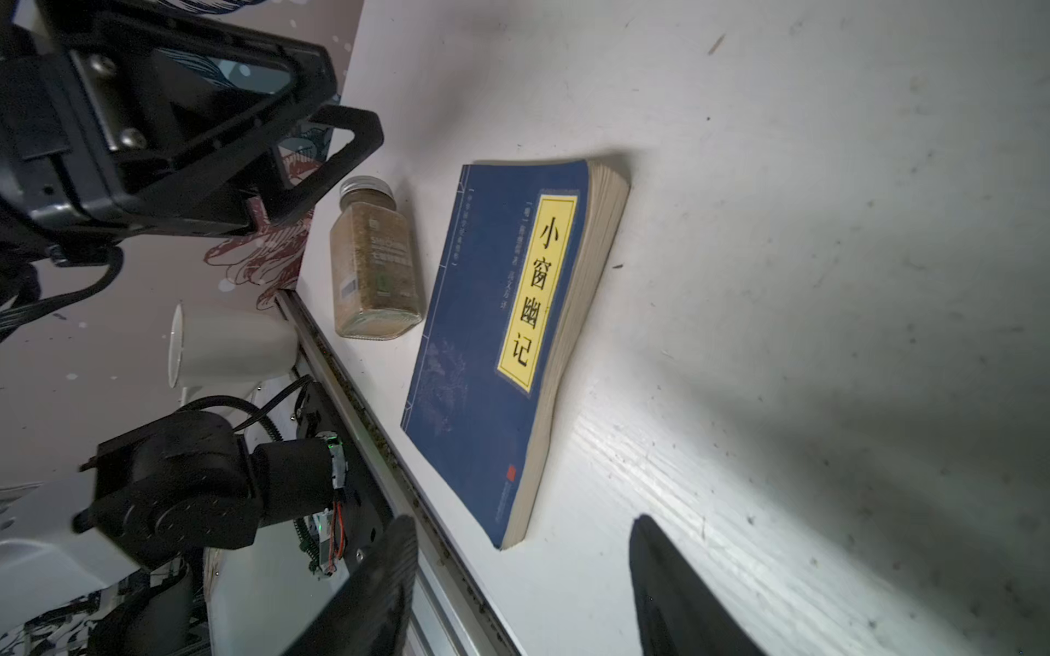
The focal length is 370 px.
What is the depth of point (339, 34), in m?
0.470
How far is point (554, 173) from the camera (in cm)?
18.4
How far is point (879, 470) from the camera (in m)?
0.113
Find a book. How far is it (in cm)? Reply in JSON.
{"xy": [534, 222], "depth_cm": 19.4}
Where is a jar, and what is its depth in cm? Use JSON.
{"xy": [369, 238], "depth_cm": 26.6}
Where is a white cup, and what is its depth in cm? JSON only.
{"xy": [227, 345], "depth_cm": 39.9}
